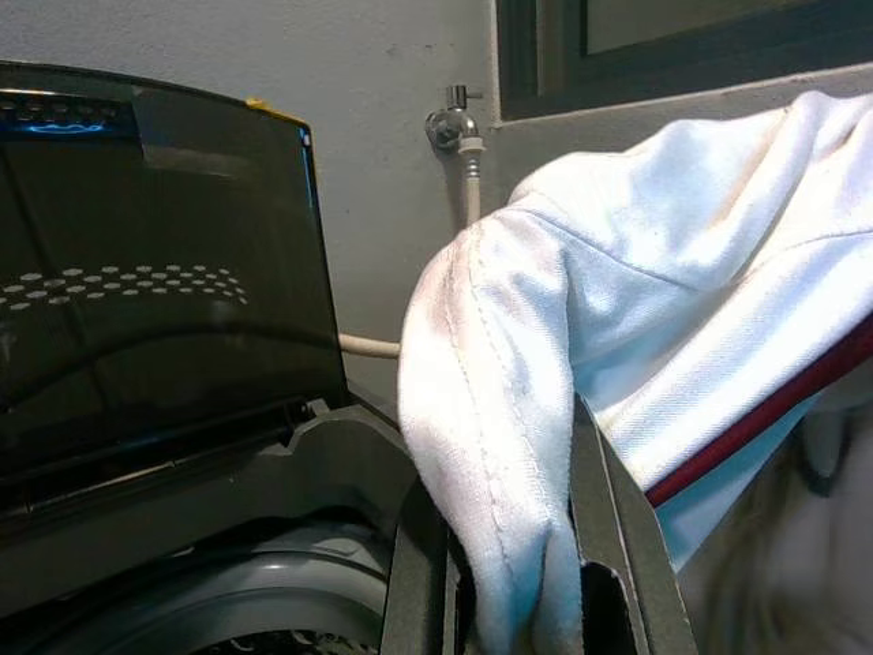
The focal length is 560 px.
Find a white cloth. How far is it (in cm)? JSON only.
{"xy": [664, 279], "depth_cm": 11.0}
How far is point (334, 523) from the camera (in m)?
0.501
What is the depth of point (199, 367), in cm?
48.1
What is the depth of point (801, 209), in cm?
11.8
